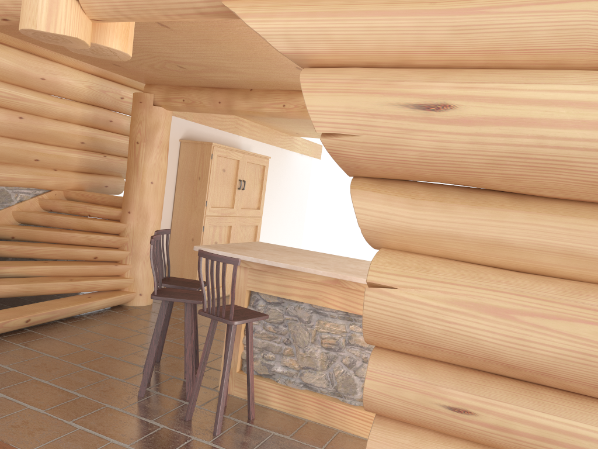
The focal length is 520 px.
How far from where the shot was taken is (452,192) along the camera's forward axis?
2.31m

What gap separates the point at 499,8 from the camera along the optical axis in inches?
83.2

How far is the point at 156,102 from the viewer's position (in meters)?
7.02

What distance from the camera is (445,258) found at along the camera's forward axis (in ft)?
7.67

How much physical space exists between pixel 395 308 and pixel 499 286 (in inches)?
17.0

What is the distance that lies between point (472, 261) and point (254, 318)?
80.9 inches

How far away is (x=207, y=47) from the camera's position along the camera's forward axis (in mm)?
4694

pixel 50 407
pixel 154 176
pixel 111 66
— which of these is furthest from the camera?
pixel 154 176

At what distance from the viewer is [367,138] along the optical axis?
2270 millimetres

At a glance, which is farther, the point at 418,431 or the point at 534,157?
the point at 418,431

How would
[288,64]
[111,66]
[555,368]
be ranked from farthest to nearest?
[111,66], [288,64], [555,368]

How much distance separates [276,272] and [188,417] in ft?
4.30

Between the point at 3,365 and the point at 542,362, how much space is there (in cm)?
444

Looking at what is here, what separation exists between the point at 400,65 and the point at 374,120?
36 cm

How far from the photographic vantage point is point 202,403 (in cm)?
430

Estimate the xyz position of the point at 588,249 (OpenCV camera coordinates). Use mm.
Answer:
(1134, 99, 2026)

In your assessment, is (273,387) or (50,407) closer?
(50,407)

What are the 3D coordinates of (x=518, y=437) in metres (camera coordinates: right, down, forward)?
(0.87, 0.85, 2.06)

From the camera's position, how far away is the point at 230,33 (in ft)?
13.7

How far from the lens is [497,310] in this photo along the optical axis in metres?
2.07

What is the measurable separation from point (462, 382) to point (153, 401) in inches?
113

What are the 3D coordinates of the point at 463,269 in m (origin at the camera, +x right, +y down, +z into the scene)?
(0.70, 0.19, 2.21)

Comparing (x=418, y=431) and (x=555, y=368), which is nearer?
(x=555, y=368)
